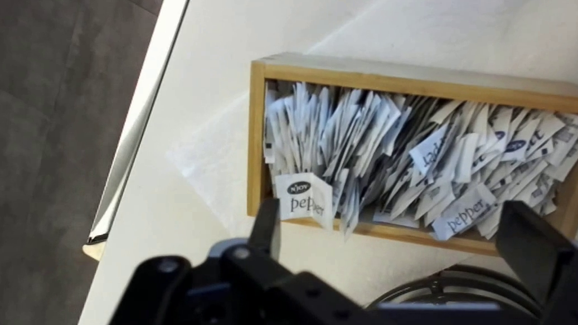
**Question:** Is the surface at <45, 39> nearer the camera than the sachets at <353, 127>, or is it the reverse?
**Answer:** The nearer one is the sachets at <353, 127>.

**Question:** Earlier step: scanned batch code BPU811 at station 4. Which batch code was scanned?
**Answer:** The batch code scanned was BPU811.

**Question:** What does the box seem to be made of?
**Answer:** The box seems to be made of wood.

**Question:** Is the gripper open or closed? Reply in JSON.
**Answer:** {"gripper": "open"}

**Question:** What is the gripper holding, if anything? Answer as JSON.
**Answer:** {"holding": null}

